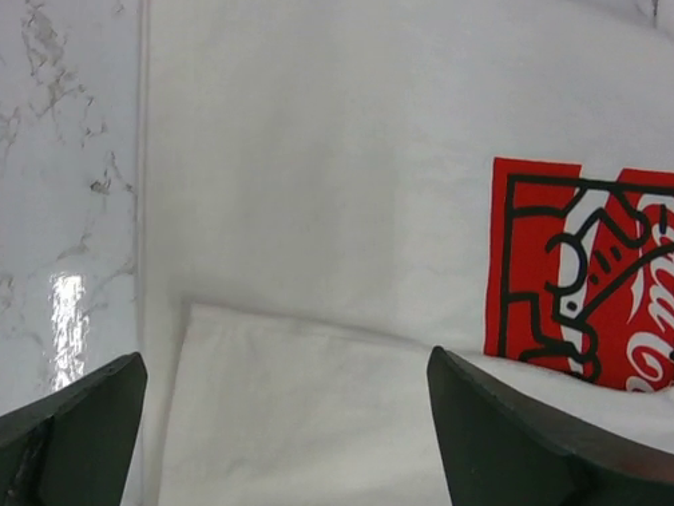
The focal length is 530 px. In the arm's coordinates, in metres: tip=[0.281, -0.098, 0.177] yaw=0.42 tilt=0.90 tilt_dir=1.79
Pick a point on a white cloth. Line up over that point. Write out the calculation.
White cloth: at (330, 118)
Spot straight below the gripper: (220, 333)
Gap right in the image ≈ 0.067 m
Gap up in the image ≈ 0.128 m
Image right, in the arm's axes = (cos(yaw), sin(yaw)) = (cos(0.42), sin(0.42)) = (0.913, 0.408)
Image up, in the arm's axes = (-sin(yaw), cos(yaw)) = (-0.408, 0.913)
Move = gap right × image right + gap up × image up = 0.067 × (0.913, 0.408) + 0.128 × (-0.408, 0.913) = (0.009, 0.144) m
Goal = tip + move = (0.281, -0.098) + (0.009, 0.144) = (0.290, 0.046) m
Distance to move = √(0.009² + 0.144²) = 0.144 m
Already lined up (within 0.02 m)? 0.144 ≥ 0.02, so no
